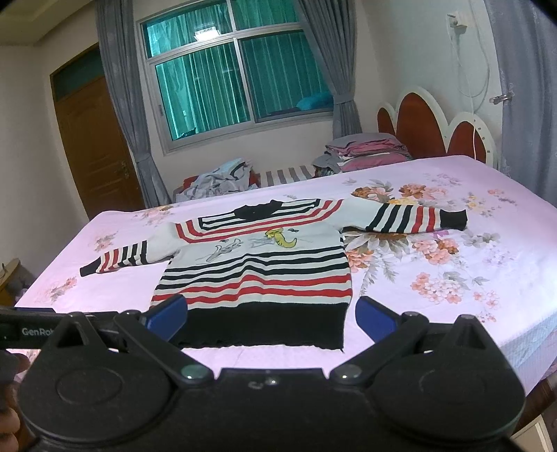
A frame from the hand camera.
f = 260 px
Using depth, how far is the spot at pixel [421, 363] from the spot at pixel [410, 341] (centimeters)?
1.6 cm.
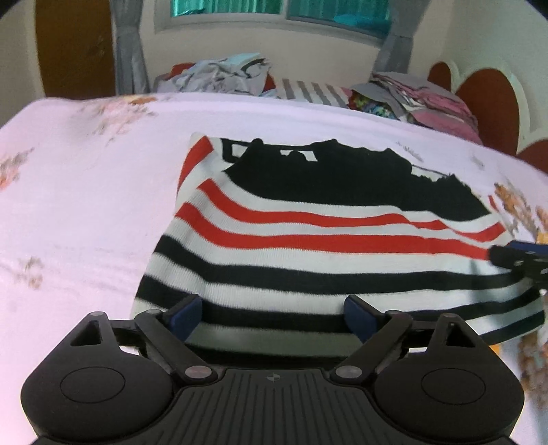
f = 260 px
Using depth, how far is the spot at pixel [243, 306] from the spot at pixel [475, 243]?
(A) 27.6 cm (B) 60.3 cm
(A) 27.6 cm
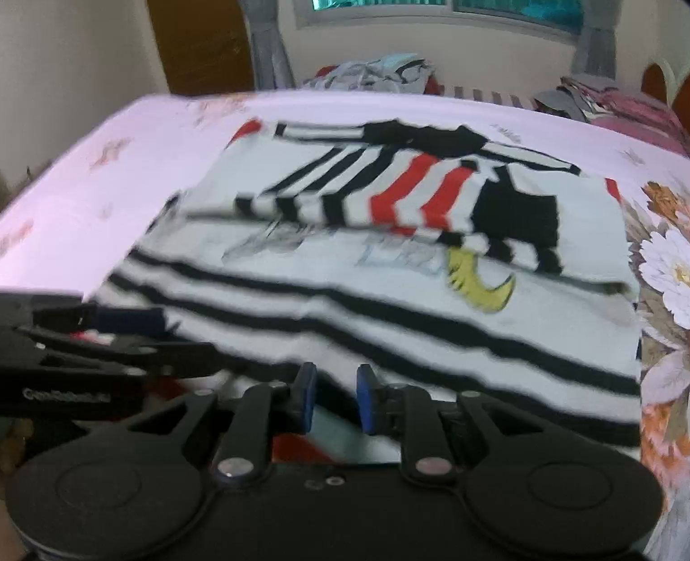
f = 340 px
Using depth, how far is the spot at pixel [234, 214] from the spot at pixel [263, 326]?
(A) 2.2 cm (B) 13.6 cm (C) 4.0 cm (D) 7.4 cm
(B) 13.6 cm
